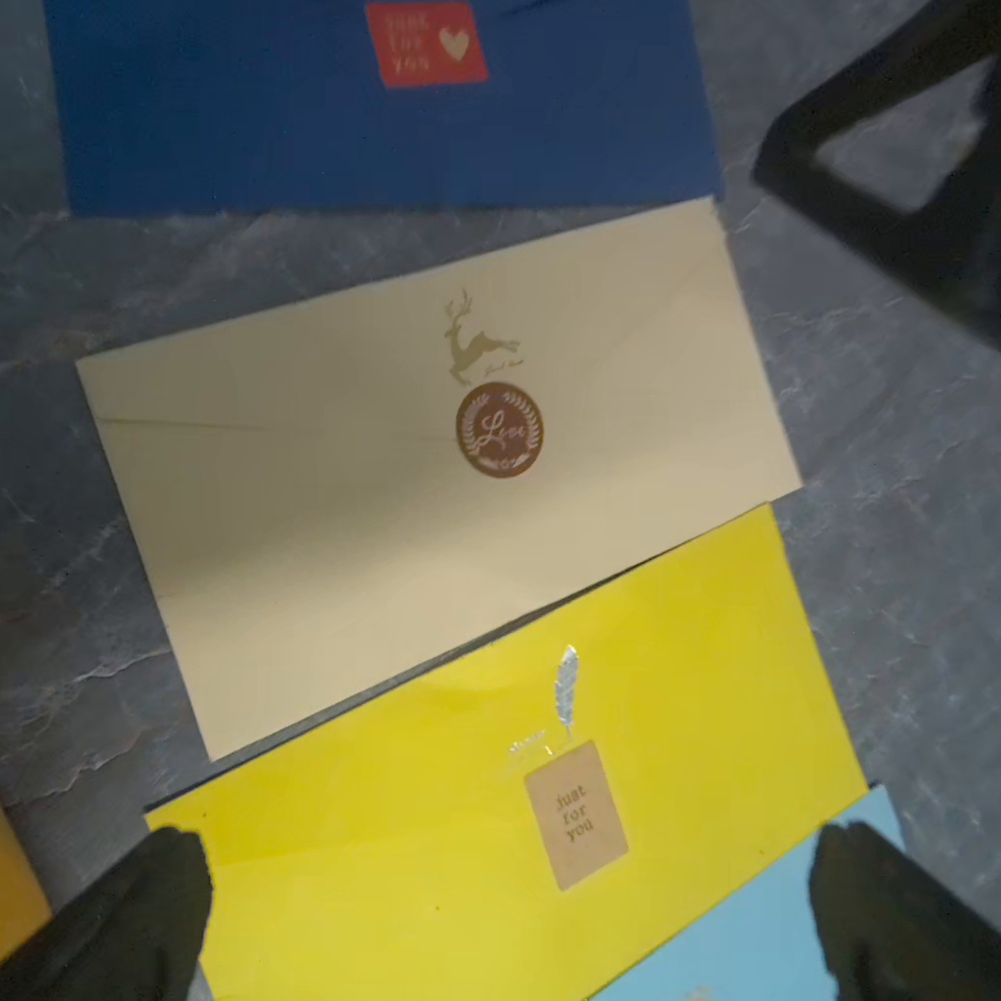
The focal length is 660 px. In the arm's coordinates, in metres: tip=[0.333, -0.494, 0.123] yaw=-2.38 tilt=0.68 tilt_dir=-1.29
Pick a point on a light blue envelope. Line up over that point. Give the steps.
Light blue envelope: pixel (730, 994)
Spot straight below the gripper: (377, 706)
Error right in the picture ≈ 0.122 m
Error up in the picture ≈ -0.098 m
Picture right, in the arm's axes = (cos(yaw), sin(yaw)) = (cos(-2.38), sin(-2.38)) = (-0.724, -0.690)
Picture up, in the arm's axes = (-sin(yaw), cos(yaw)) = (0.690, -0.724)
Move = error right × picture right + error up × picture up = 0.122 × (-0.724, -0.690) + (-0.098) × (0.690, -0.724) = (-0.156, -0.013) m
Target = tip + move = (0.333, -0.494) + (-0.156, -0.013) = (0.177, -0.507) m
Distance to move = √((-0.156)² + (-0.013)²) = 0.157 m
Lined up to begin with (within 0.02 m)? 0.157 ≥ 0.02, so no
